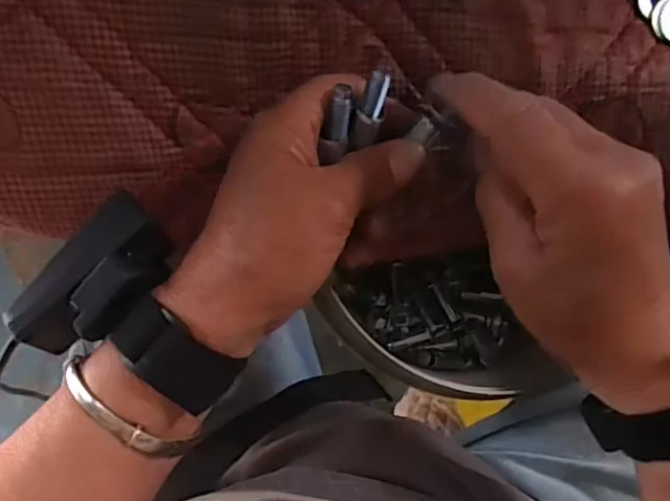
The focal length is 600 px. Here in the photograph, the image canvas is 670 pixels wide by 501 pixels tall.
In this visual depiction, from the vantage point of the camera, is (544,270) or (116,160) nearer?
(544,270)

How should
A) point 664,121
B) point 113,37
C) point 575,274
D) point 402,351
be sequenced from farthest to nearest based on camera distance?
point 402,351, point 664,121, point 113,37, point 575,274

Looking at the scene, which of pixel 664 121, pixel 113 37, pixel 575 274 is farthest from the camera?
pixel 664 121

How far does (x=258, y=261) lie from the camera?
0.22 meters

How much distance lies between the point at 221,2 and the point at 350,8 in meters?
0.06

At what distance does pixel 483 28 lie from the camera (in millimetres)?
284

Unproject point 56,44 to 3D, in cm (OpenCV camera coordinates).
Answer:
(-11.5, -8.4, 25.6)

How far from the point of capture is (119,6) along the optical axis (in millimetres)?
259

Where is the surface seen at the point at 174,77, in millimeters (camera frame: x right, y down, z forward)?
(-71, -75, 272)

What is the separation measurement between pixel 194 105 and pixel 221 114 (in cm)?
1.3

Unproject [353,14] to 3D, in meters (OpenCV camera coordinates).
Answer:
(0.008, -0.104, 0.282)

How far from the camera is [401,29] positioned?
0.935 feet

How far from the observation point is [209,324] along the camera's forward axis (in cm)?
22.4

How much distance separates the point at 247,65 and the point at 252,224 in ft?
0.28

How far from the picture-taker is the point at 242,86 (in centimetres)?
27.9

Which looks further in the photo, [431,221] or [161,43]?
[431,221]

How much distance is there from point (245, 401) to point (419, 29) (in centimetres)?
21.9

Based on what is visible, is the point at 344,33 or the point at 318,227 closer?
the point at 318,227

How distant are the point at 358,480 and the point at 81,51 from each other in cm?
22.1

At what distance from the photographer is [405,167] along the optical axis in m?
0.26

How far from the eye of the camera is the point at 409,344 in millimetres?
490

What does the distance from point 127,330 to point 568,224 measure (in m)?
0.16

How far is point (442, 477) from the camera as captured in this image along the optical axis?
306 mm
